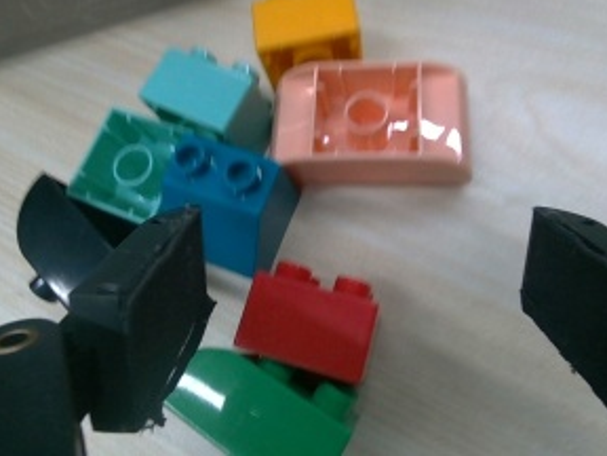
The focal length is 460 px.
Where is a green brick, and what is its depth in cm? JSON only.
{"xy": [258, 410], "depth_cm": 10.3}
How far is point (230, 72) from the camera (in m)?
0.135
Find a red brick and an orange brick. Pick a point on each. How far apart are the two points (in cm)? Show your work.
Red brick: at (304, 324), depth ~ 10.9 cm
Orange brick: at (306, 22), depth ~ 13.7 cm
Difference in the image plane ~ 8.3 cm
Depth difference = 13.7 - 10.9 = 2.8 cm
Straight-line distance = sqrt(difference in the image plane**2 + depth difference**2) = sqrt(8.3**2 + 2.8**2) = 8.8 cm
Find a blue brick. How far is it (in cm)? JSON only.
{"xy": [230, 197], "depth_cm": 12.5}
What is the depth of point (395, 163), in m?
0.132
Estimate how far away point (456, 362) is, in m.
0.131
